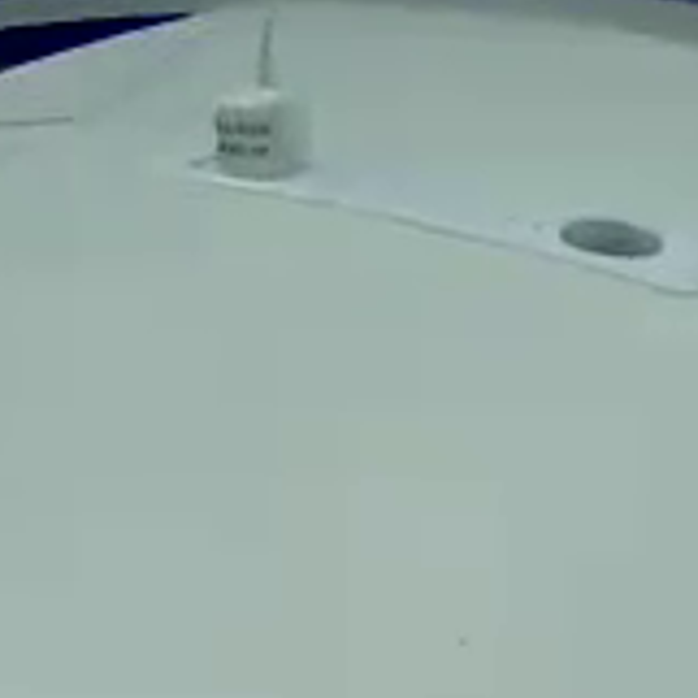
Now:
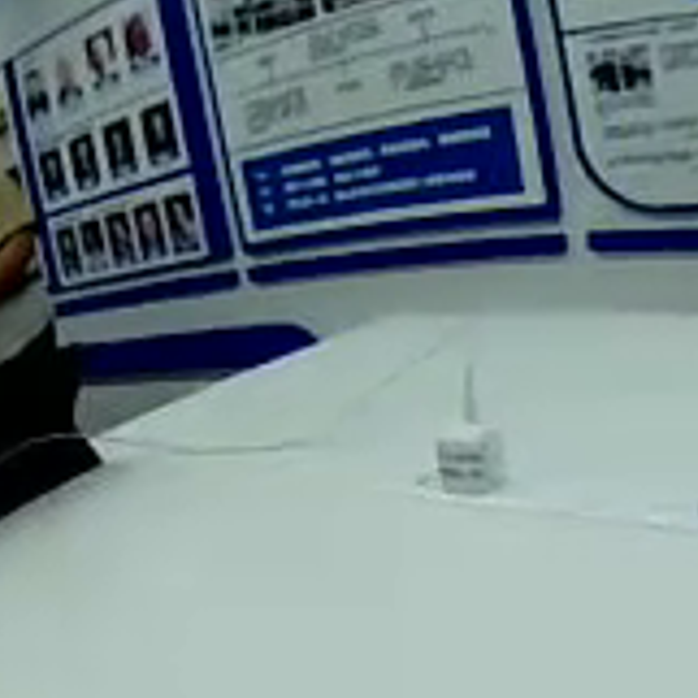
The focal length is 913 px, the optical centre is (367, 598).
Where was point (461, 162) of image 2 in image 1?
out of view
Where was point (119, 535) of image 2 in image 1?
out of view
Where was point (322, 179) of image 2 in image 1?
out of view
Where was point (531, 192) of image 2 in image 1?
out of view
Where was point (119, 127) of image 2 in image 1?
out of view
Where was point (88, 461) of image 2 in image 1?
out of view
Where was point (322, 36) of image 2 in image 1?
out of view
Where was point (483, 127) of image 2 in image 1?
out of view
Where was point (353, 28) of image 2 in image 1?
out of view
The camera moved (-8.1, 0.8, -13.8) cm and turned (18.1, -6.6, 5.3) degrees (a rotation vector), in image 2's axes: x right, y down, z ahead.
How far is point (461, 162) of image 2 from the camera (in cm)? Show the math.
Same point in image 1: out of view, so can't triangulate
Estimated depth ~ 232.0 cm
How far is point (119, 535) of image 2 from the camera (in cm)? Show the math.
Same point in image 1: out of view, so can't triangulate
Estimated depth ~ 63.4 cm
